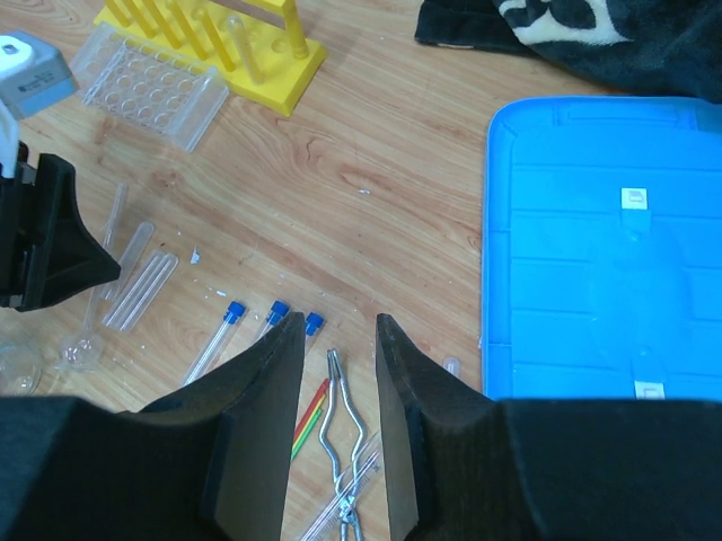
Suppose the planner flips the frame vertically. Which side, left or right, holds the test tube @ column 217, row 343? left
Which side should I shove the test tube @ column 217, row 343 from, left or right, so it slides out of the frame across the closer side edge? right
